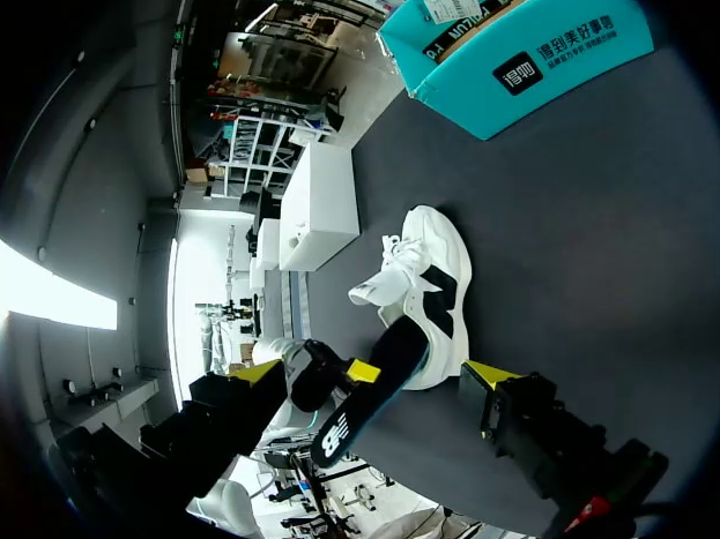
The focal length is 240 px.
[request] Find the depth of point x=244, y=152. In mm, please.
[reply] 3275 millimetres
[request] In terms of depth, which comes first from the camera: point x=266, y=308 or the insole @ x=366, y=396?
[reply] the insole @ x=366, y=396
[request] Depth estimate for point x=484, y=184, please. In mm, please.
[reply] 316 millimetres
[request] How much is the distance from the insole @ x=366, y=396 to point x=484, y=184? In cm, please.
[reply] 34.2 centimetres
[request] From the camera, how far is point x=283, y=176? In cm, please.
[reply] 450.1 centimetres
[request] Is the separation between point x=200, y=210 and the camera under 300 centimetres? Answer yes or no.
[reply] no
